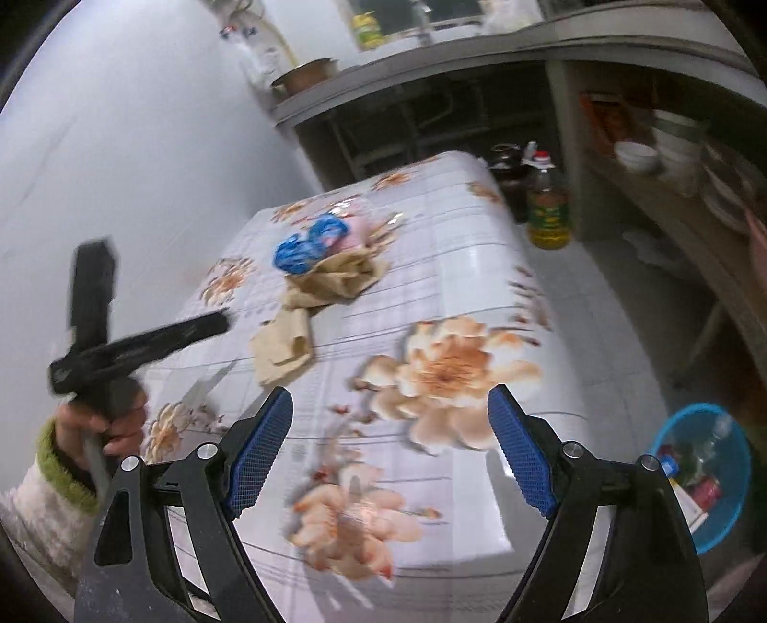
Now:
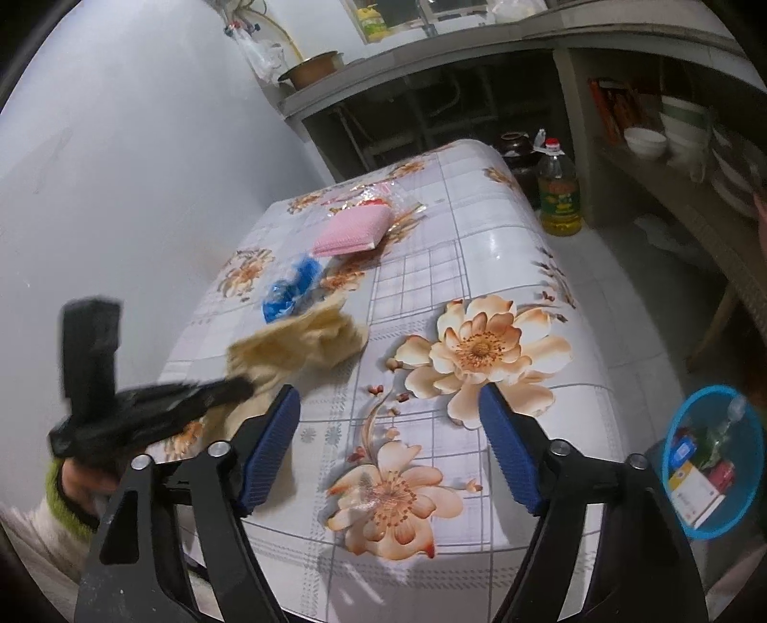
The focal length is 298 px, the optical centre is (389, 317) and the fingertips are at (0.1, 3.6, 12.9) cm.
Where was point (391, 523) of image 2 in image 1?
[352, 543]
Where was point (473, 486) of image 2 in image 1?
[432, 512]
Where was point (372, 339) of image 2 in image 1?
[340, 357]
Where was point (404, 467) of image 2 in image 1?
[366, 490]
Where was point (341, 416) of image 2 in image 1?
[306, 434]
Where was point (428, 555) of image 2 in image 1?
[386, 577]
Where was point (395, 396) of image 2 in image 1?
[360, 416]
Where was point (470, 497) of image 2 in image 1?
[429, 523]
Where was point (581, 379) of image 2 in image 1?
[550, 407]
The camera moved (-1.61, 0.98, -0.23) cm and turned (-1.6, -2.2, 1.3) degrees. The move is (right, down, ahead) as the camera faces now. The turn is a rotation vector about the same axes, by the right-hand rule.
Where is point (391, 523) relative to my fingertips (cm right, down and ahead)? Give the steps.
Match in image 1: (352, 543)
Lens distortion: too large to triangulate
Depth ≈ 15.3 cm
Right of the camera ≈ 0.1 cm
Down from the camera ≈ 12.8 cm
From the fingertips = (right, down, depth) - fingertips = (0.1, 12.8, 15.3) - (0.1, 3.6, 12.9) = (0.0, 9.2, 2.4) cm
Is that point where the fingertips would close? no
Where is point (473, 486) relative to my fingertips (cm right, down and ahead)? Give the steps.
Match in image 1: (432, 512)
Lens distortion: too large to triangulate
Depth ≈ 15.0 cm
Right of the camera ≈ 4.9 cm
Down from the camera ≈ 10.0 cm
From the fingertips = (right, down, depth) - fingertips = (4.9, 10.0, 15.0) - (0.1, 3.6, 12.9) = (4.8, 6.4, 2.1) cm
Is that point where the fingertips would close? no
